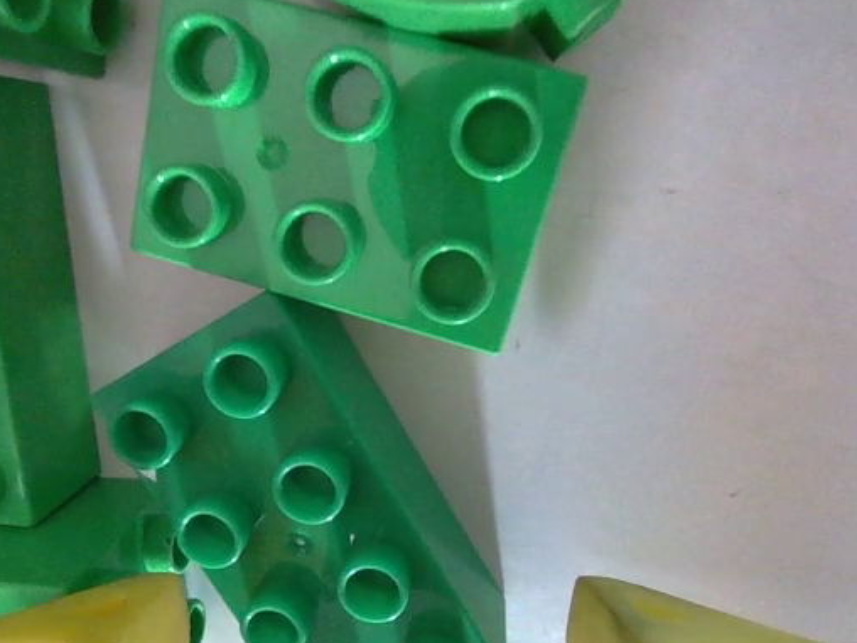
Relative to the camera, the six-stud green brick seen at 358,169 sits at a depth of 72 mm.
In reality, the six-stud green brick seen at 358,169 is 30 mm wide.
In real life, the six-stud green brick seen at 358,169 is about 46 mm long.
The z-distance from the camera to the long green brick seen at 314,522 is 83 mm.
